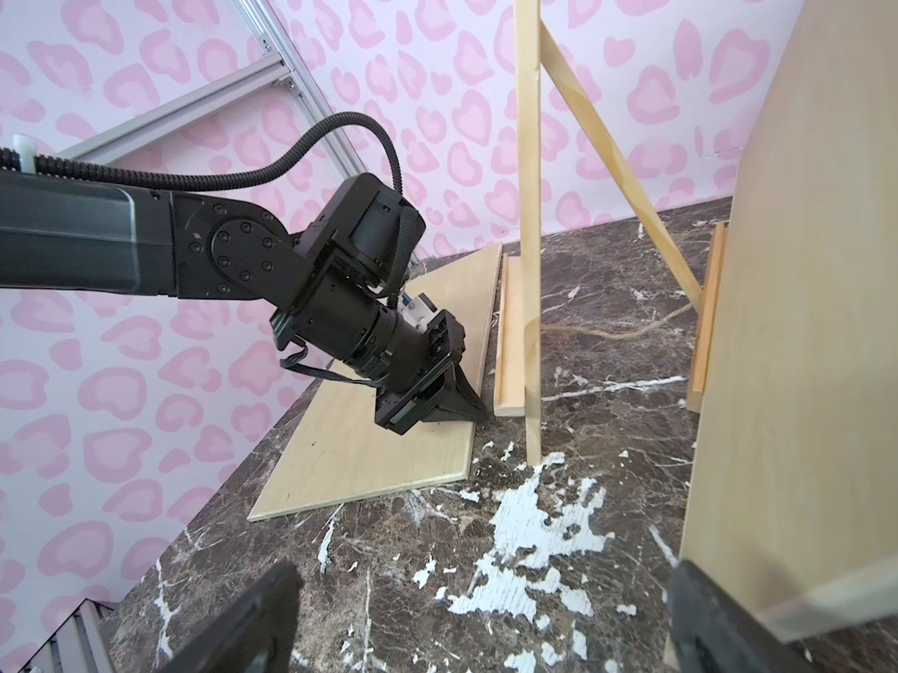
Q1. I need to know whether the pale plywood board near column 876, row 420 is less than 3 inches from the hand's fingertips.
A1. no

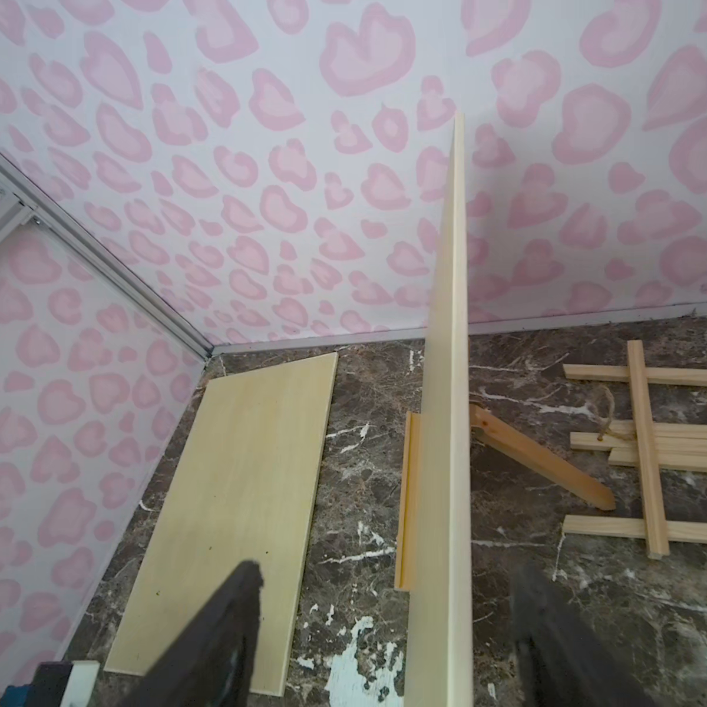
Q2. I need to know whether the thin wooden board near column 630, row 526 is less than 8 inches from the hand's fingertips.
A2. no

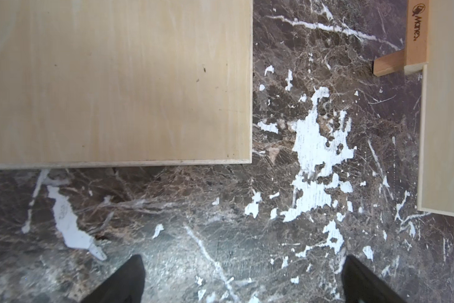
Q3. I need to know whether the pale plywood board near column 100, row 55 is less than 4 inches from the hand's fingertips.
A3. no

